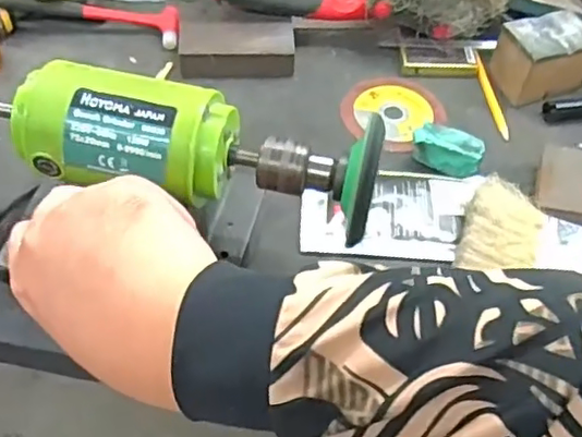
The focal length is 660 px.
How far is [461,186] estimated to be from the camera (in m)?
0.506

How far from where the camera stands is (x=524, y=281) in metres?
0.232

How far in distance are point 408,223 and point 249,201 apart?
11.9 cm

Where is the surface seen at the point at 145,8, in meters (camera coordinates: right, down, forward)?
(-0.134, -0.194, 0.622)

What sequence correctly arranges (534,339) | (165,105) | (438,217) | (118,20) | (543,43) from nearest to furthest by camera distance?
(534,339) < (165,105) < (438,217) < (543,43) < (118,20)

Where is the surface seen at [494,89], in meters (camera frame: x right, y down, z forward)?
(0.184, -0.116, 0.589)

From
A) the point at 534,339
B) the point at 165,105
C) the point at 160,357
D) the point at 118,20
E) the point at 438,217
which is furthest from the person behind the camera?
the point at 118,20

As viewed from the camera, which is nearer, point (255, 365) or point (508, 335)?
point (508, 335)

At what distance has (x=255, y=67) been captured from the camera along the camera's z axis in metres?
0.581

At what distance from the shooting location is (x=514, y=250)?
44.6cm

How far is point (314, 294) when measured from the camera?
0.819ft

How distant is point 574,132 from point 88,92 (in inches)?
15.84

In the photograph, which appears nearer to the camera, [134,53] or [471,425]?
[471,425]

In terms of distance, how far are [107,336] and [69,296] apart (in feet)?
0.102

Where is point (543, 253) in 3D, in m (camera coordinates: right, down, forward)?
(0.177, 0.024, 0.449)

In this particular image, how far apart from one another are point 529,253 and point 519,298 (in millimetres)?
237

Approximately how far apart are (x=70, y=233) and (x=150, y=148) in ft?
0.280

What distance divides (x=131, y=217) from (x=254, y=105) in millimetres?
283

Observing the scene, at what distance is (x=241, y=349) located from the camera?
247 mm

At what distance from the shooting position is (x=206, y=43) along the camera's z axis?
1.889ft

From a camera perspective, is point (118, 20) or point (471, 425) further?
point (118, 20)

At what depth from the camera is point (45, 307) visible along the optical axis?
315 mm

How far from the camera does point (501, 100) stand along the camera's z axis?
585 mm
